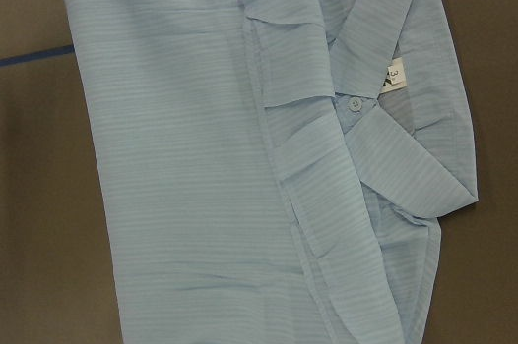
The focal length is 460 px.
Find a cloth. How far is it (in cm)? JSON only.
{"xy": [273, 209], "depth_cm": 39.7}
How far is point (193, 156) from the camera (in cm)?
42.4
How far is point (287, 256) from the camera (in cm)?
38.8
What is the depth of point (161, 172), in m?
0.431
